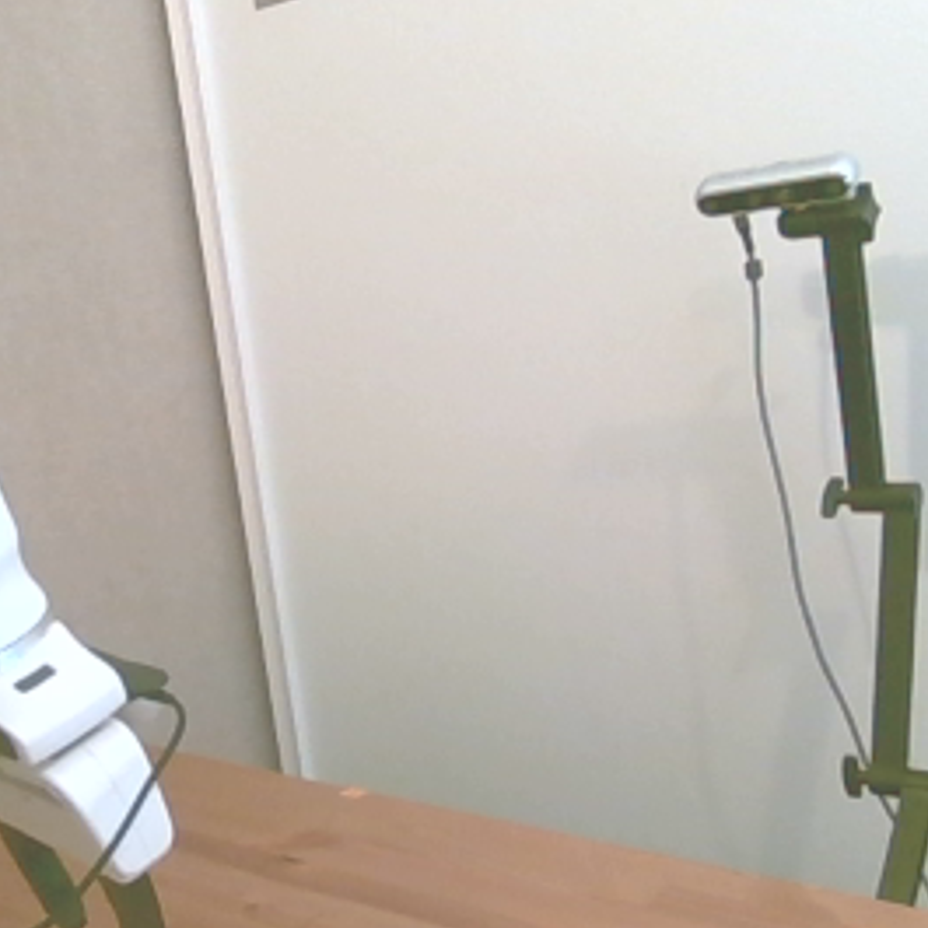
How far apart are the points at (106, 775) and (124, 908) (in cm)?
10.4
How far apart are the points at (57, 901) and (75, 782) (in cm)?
18.9
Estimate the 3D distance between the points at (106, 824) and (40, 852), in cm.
15.7
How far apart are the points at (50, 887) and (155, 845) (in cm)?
15.8
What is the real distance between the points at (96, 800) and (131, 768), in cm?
2.4
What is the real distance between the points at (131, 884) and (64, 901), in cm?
11.0
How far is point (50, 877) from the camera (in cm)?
83.6
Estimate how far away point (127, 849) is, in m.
0.699
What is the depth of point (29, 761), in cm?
67.6
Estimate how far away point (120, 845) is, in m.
0.697
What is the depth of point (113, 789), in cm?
69.3
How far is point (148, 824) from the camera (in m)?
0.706
